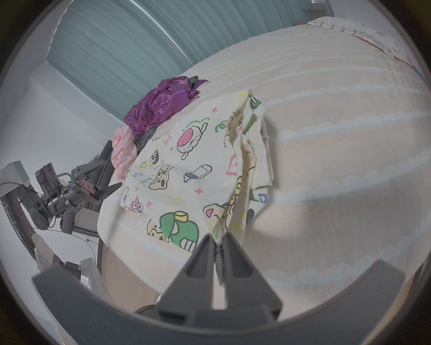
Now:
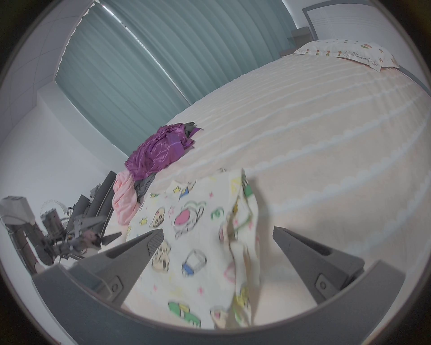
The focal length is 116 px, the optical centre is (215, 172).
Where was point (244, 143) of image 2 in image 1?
[255, 86]
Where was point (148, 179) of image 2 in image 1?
[148, 134]
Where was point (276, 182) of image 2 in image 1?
[291, 112]
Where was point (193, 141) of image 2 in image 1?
[198, 92]
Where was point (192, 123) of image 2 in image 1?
[196, 77]
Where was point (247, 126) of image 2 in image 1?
[257, 73]
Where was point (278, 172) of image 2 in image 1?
[293, 105]
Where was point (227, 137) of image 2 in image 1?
[236, 83]
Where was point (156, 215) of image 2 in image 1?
[159, 153]
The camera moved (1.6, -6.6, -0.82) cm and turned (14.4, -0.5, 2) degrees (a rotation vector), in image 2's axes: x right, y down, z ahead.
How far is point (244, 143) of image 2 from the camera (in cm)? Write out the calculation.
Same point in image 1: (255, 86)
Lens distortion: too large to triangulate
Depth ≈ 25.3 cm
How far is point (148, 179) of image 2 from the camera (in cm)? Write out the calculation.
Same point in image 1: (148, 134)
Lens distortion: too large to triangulate
Depth ≈ 44.5 cm
